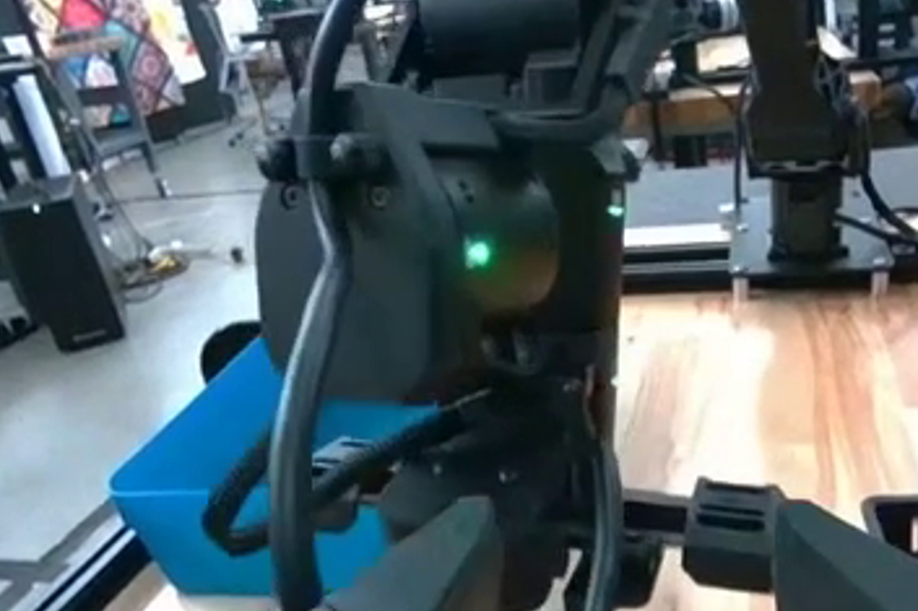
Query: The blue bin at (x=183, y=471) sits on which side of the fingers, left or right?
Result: The lateral correction needed for the blue bin at (x=183, y=471) is to the left.
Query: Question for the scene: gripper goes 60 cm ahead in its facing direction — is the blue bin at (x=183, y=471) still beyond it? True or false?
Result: False
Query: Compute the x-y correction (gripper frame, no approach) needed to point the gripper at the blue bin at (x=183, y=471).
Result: To center the blue bin at (x=183, y=471) on the tool axis, the gripper moves 22.1 cm to the left and 14.0 cm down.
